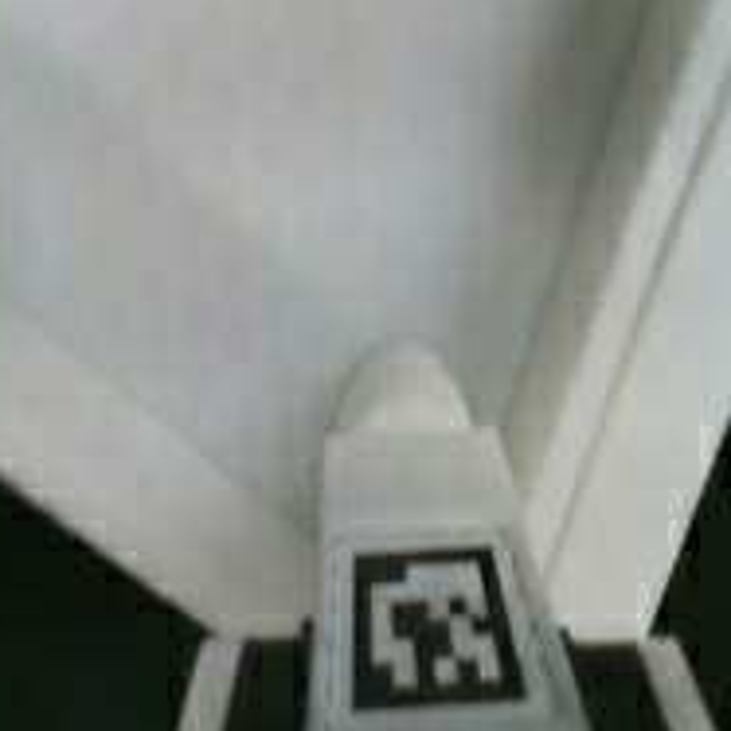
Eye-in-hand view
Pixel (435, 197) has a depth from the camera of 136 mm.
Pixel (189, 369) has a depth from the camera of 143 mm.
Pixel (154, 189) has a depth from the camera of 136 mm.
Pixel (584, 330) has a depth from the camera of 116 mm.
